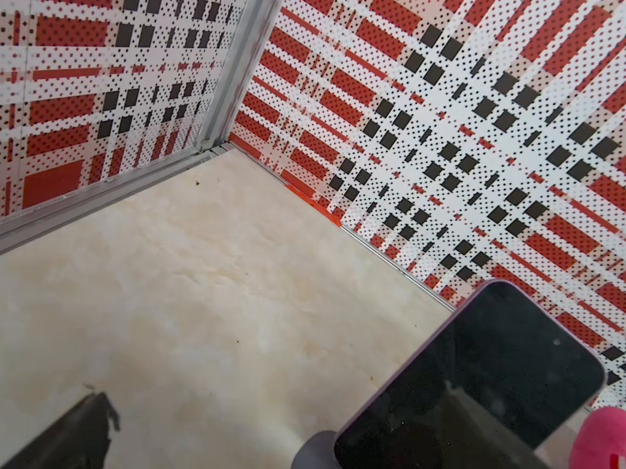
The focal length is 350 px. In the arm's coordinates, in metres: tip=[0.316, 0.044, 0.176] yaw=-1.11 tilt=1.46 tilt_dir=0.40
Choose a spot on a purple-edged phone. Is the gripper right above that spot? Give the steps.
Purple-edged phone: pixel (502, 351)
Spot straight below the gripper: below the image
Gap right in the image ≈ 0.150 m
Gap up in the image ≈ 0.072 m
Image right, in the arm's axes = (cos(yaw), sin(yaw)) = (cos(-1.11), sin(-1.11)) = (0.445, -0.896)
Image up, in the arm's axes = (-sin(yaw), cos(yaw)) = (0.896, 0.445)
Move = gap right × image right + gap up × image up = 0.150 × (0.445, -0.896) + 0.072 × (0.896, 0.445) = (0.131, -0.102) m
New position = tip + move = (0.316, 0.044) + (0.131, -0.102) = (0.447, -0.058) m
Distance to move = √(0.131² + (-0.102)²) = 0.166 m
Lined up (within 0.02 m)? 0.166 ≥ 0.02, so no
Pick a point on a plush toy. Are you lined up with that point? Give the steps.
Plush toy: pixel (605, 458)
Spot straight below the gripper: below the image
Gap right in the image ≈ 0.424 m
Gap up in the image ≈ 0.107 m
Image right, in the arm's axes = (cos(yaw), sin(yaw)) = (cos(-1.11), sin(-1.11)) = (0.445, -0.896)
Image up, in the arm's axes = (-sin(yaw), cos(yaw)) = (0.896, 0.445)
Move = gap right × image right + gap up × image up = 0.424 × (0.445, -0.896) + 0.107 × (0.896, 0.445) = (0.285, -0.332) m
New position = tip + move = (0.316, 0.044) + (0.285, -0.332) = (0.601, -0.288) m
Distance to move = √(0.285² + (-0.332)²) = 0.438 m
Lined up (within 0.02 m)? 0.438 ≥ 0.02, so no
